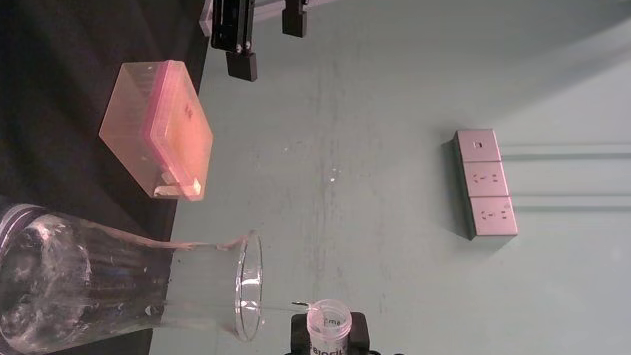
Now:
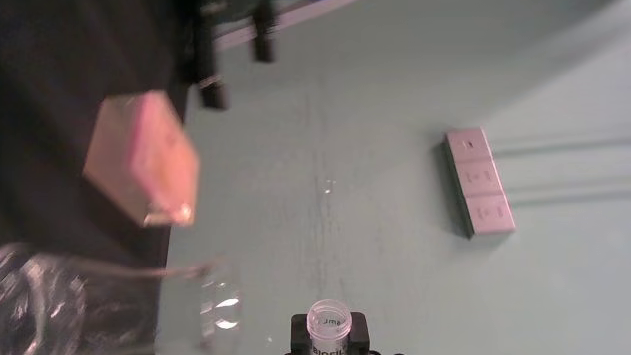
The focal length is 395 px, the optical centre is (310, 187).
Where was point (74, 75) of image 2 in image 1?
[96, 35]
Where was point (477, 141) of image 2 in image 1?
[487, 142]
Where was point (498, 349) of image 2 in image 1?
[490, 350]
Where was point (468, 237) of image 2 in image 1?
[469, 237]
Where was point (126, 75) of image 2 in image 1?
[146, 41]
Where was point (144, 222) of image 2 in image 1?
[154, 193]
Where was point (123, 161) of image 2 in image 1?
[140, 128]
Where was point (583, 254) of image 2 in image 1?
[582, 264]
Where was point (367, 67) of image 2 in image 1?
[382, 58]
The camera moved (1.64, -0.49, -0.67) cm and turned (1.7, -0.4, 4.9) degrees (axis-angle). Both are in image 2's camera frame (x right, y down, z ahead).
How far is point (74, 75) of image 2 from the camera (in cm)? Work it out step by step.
In image 1: (96, 35)
Lens distortion: small
Corrected for the turn = (96, 35) rotated by (-1.7, 0.4, -4.9) degrees = (90, 67)
Parallax in x = 90 − 74 = 16 px
Pixels from centre = 90 − 310 = -220 px
Depth = (focal length × move right − pixels from centre × move ahead) ÷ parallax = (395 × 1.64 − (-220) × (-0.67)) ÷ 16 = (647.8 − 147.4) ÷ 16 = 500.4 ÷ 16 = 31.3 cm
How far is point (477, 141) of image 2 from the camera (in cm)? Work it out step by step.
In image 1: (487, 142)
Lens distortion: small
Corrected for the turn = (487, 142) rotated by (-1.7, 0.4, -4.9) degrees = (486, 139)
Parallax in x = 486 − 477 = 9 px, too small to triangulate
Depth ≈ 87.9 cm
